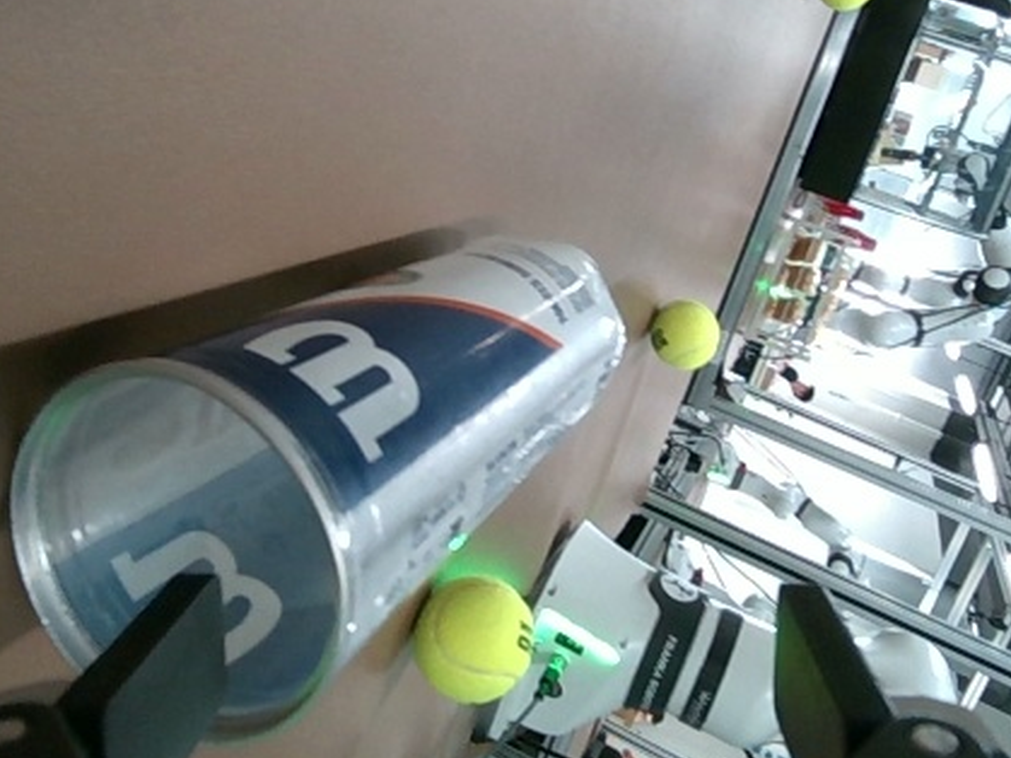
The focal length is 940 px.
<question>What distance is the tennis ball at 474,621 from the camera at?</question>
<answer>About 19.6 inches.</answer>
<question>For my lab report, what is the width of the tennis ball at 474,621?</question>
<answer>About 2.5 inches.</answer>
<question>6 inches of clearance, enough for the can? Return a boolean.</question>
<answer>True</answer>
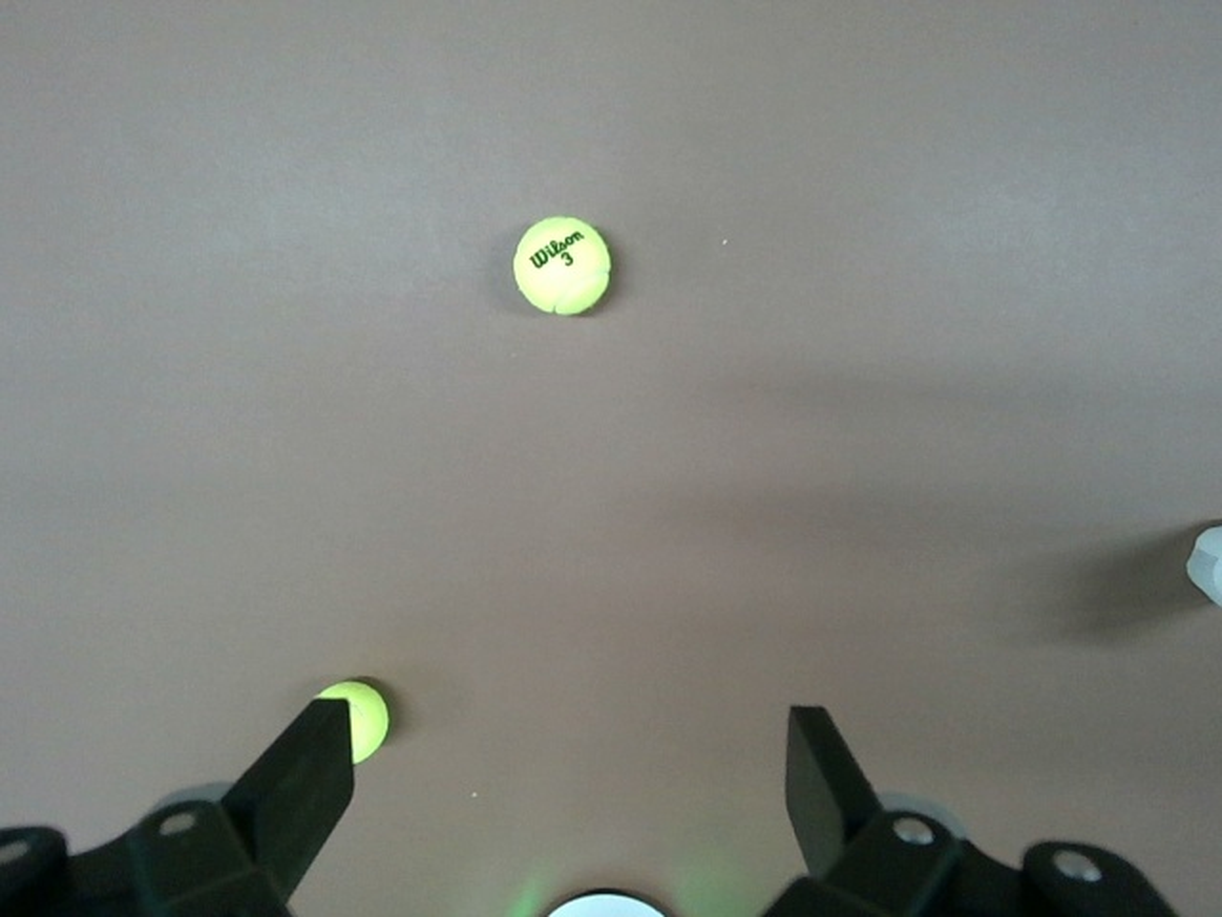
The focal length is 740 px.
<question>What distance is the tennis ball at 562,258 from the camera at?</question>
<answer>About 19.9 inches.</answer>
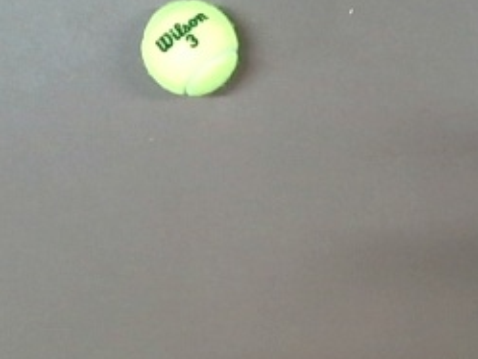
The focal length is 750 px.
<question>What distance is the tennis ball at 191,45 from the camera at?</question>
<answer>About 20.1 inches.</answer>
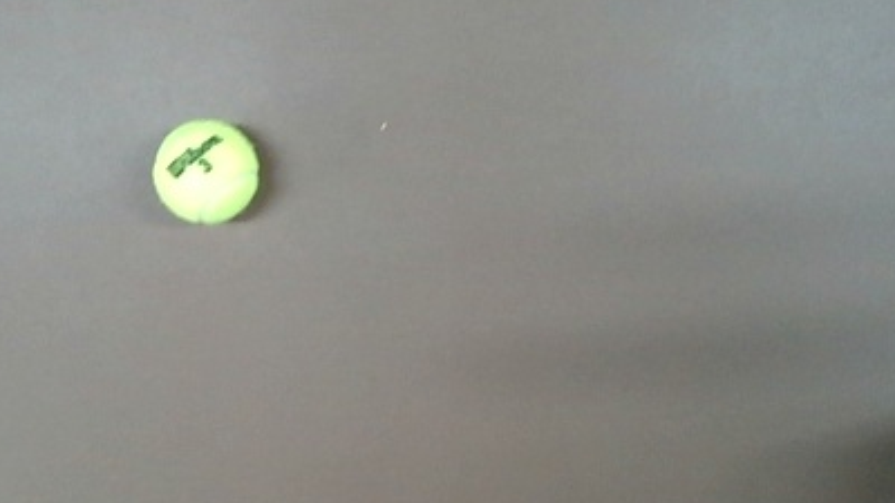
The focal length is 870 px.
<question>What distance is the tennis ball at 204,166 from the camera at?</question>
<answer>About 21.7 inches.</answer>
